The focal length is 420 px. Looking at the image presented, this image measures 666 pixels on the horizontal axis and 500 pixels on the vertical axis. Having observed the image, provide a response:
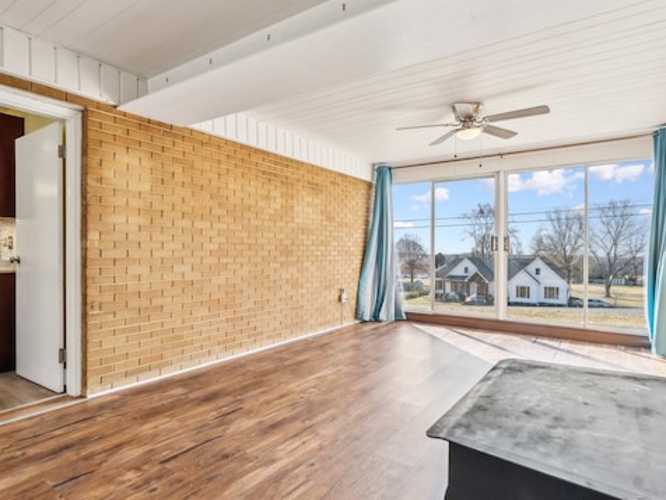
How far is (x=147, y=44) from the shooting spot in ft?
9.39

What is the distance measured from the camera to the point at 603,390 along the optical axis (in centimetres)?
144

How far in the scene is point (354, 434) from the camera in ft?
8.56

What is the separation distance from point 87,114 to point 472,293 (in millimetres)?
5590

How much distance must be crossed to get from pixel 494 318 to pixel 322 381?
3.59 m

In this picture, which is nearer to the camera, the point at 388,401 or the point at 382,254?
the point at 388,401

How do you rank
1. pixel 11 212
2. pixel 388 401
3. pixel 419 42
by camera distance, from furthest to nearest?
pixel 11 212, pixel 388 401, pixel 419 42

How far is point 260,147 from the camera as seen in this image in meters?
4.67

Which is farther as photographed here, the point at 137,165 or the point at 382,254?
the point at 382,254

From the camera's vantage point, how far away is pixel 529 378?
1.56m

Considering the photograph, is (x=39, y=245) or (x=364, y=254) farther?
(x=364, y=254)

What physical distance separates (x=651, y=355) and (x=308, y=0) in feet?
16.9

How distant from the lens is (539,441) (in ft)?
3.52

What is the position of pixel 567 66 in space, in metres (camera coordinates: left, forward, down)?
(-1.77, 3.38, -1.40)

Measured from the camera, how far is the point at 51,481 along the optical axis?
6.39 feet

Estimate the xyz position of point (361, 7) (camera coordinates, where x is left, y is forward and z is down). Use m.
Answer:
(-0.13, 2.08, -1.18)

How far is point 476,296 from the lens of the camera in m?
6.57

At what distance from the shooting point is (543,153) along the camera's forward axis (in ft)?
19.4

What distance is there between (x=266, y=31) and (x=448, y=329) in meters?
4.88

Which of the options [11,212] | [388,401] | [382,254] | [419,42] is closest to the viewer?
[419,42]

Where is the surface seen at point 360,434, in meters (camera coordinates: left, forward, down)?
(-0.16, 2.61, 1.16)

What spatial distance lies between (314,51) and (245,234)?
97.4 inches

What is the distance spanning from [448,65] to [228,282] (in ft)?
9.21
